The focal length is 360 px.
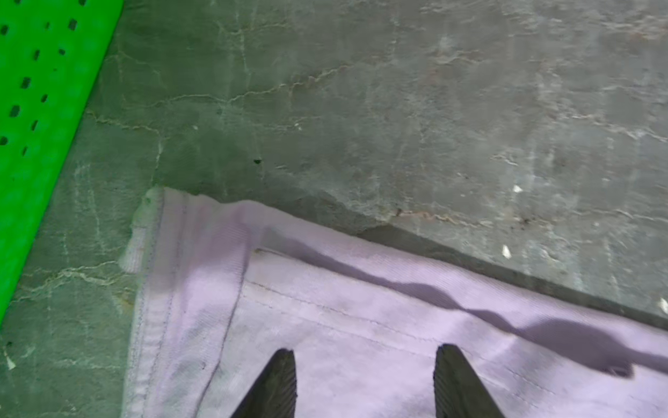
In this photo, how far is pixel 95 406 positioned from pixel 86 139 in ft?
0.313

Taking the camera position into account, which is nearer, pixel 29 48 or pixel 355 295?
pixel 29 48

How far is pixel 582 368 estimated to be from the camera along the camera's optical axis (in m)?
0.146

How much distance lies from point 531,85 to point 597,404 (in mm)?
127

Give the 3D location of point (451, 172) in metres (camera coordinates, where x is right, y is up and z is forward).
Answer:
(0.048, 0.014, 0.141)

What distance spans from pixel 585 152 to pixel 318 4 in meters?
0.122

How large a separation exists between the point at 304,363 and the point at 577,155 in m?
0.136

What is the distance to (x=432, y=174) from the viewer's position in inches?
5.57

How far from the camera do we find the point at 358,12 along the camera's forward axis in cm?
13.6

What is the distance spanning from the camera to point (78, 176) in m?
0.145

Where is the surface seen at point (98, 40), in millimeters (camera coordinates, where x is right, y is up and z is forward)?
(-79, 54, 125)

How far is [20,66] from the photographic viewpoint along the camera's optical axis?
0.097m

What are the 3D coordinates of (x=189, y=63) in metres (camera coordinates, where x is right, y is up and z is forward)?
(-0.055, 0.053, 0.140)

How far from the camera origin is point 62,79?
0.380 feet

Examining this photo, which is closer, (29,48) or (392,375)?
(29,48)

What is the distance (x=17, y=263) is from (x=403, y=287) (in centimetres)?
14.0

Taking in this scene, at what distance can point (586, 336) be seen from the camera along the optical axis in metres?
0.145

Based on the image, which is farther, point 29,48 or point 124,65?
point 124,65

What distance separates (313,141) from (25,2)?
8.7cm

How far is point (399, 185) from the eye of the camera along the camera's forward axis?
0.143 meters

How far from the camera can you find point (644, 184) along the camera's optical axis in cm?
13.9
